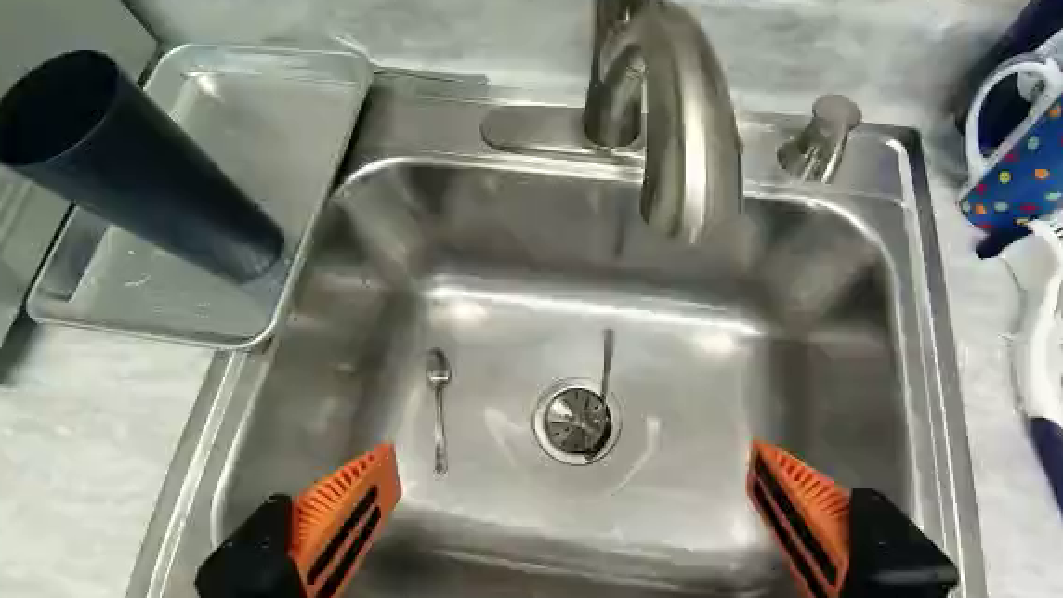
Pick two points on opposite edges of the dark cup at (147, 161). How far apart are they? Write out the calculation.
Real size: about 8.1 cm
Edges: (115, 224), (170, 119)
Size in the image = sqrt((170 - 115)^2 + (224 - 119)^2) = 119 px
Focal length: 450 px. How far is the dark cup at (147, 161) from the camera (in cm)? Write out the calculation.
Depth = focal length * real size / size in the image = 450 * 8.1 / 119 = 30.6 cm
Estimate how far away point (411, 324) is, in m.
0.588
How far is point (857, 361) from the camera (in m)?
0.424
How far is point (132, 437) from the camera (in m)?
0.359
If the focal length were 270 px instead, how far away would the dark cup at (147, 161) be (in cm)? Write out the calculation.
Depth = focal length * real size / size in the image = 270 * 8.1 / 119 = 18.4 cm
